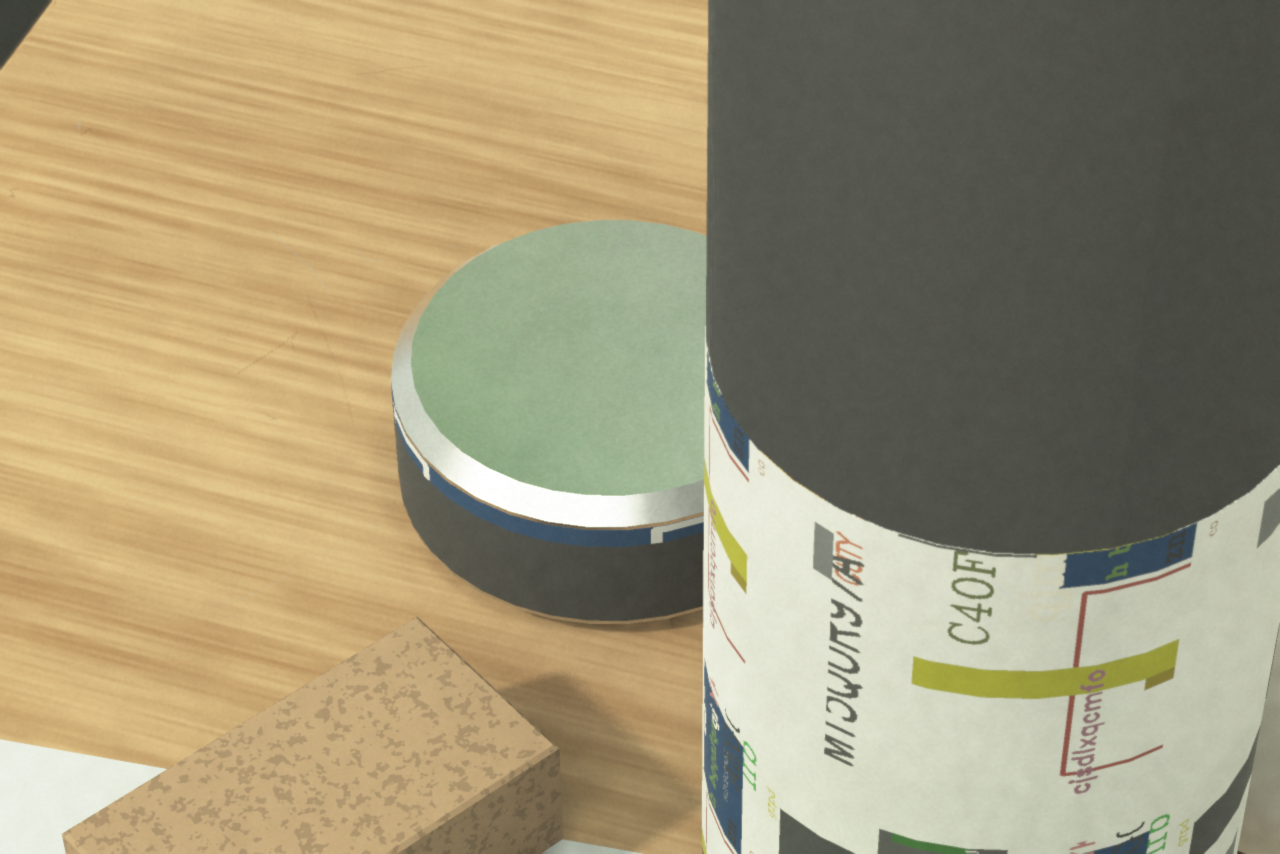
Of pixel 642,489 and pixel 92,265, which is a longer way from the camera?
Answer:
Pixel 92,265.
Now determine: pixel 1085,169 or the can @ 562,421, which is farther from the camera?
Answer:
The can @ 562,421.
How far would I have to move to get from pixel 549,359 to the can @ 562,421 in a straight line (centimetres)?
Answer:
1.7cm.
How far is pixel 630,469 to pixel 1246,817 (centimetres)?
Answer:
12.9cm.
How far is pixel 1082,477 from me, looking through this camera (centimetres)?
Answer:
44.9cm.
What's the distance from my viewpoint to pixel 1246,817 (centimetres)?
Answer:
61.1cm.
Length of the straight line joining pixel 1082,477 and pixel 92,265 (centimetres)?
Answer:
33.5cm.
